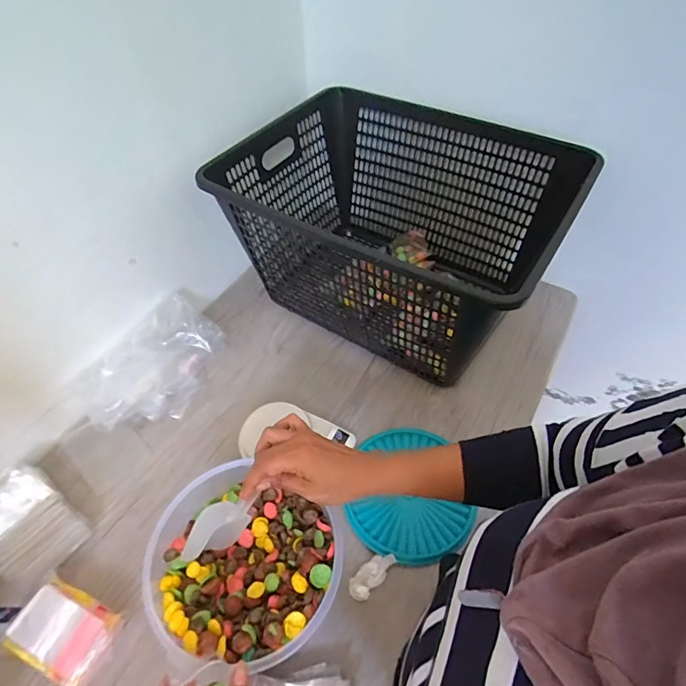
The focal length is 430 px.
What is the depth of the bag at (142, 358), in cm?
78.7
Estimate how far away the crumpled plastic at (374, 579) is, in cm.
60.0
